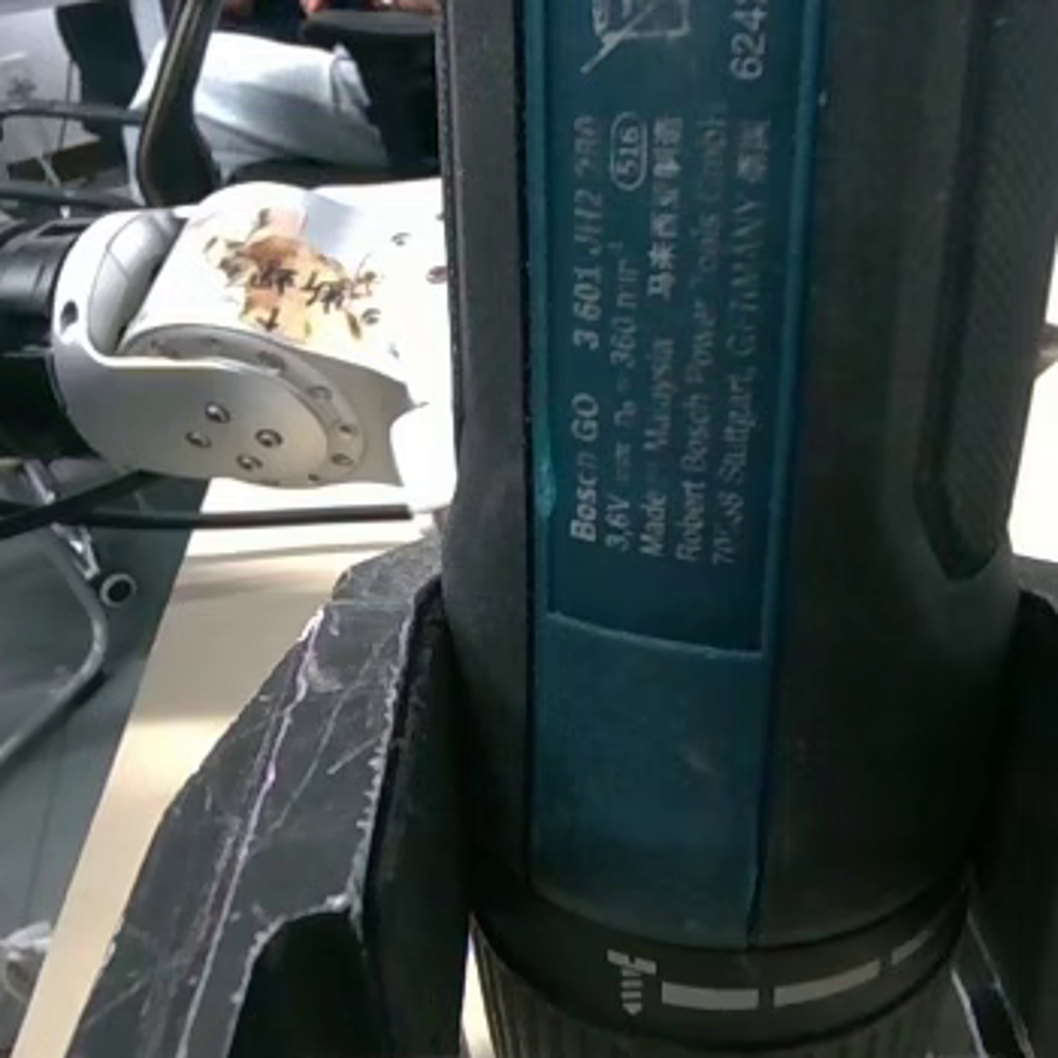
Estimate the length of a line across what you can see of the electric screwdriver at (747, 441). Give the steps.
True size: about 3.1 cm
Edges: (460, 441), (1020, 441)
Size in pixels = 1020 - 460 = 560 px
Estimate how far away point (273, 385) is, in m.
0.239
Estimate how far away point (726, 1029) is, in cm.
7.5
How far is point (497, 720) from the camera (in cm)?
7.3
